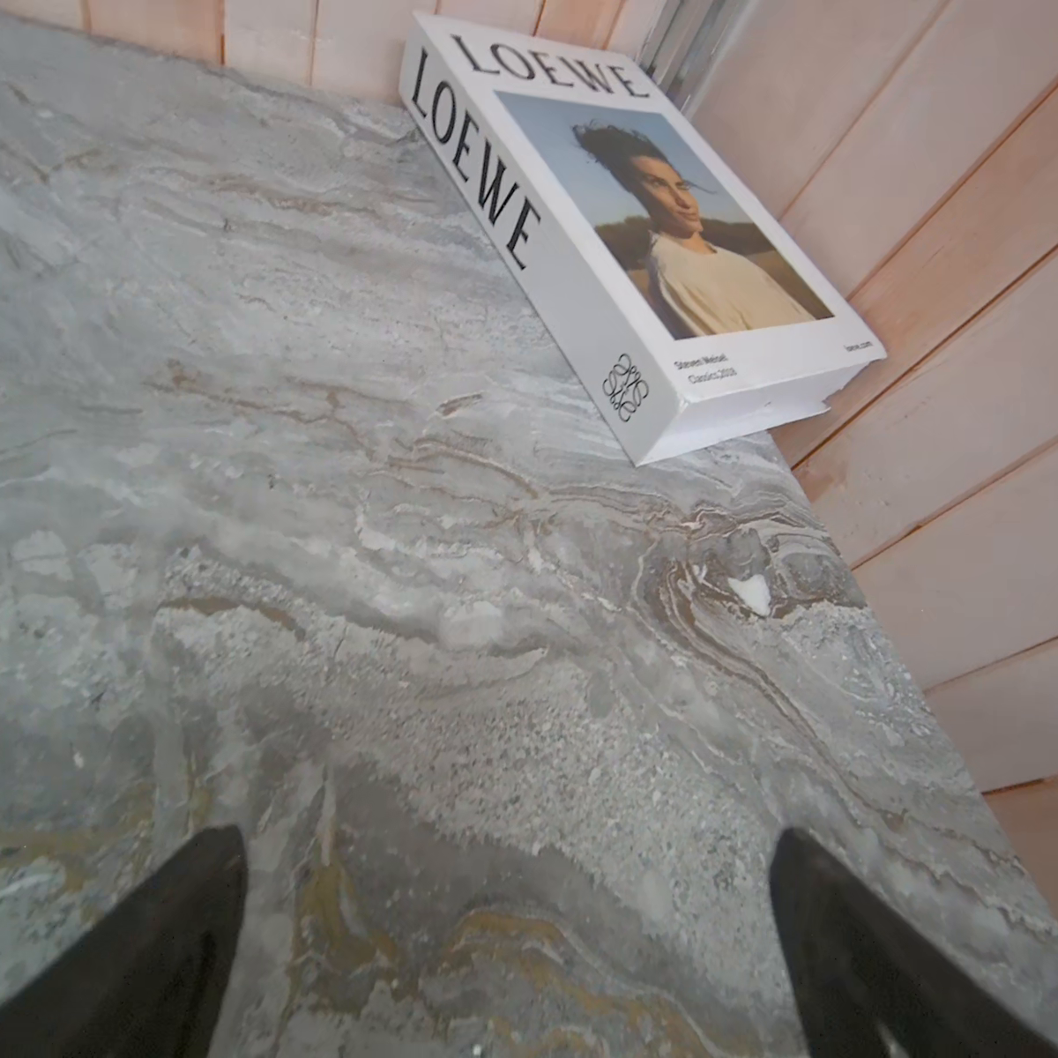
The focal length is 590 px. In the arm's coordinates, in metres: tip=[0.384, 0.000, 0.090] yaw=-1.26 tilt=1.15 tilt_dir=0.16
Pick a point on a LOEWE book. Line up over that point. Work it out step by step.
LOEWE book: pixel (639, 230)
Spot straight below the gripper: (418, 917)
Offset right in the image ≈ 0.073 m
Offset up in the image ≈ 0.271 m
Image right, in the arm's axes = (cos(yaw), sin(yaw)) = (cos(-1.26), sin(-1.26)) = (0.306, -0.952)
Image up, in the arm's axes = (-sin(yaw), cos(yaw)) = (0.952, 0.306)
Move = offset right × image right + offset up × image up = 0.073 × (0.306, -0.952) + 0.271 × (0.952, 0.306) = (0.280, 0.013) m
Goal = tip + move = (0.384, 0.000) + (0.280, 0.013) = (0.664, 0.013) m
Distance to move = √(0.280² + 0.013²) = 0.280 m
Already lined up (within 0.02 m)? 0.280 ≥ 0.02, so no
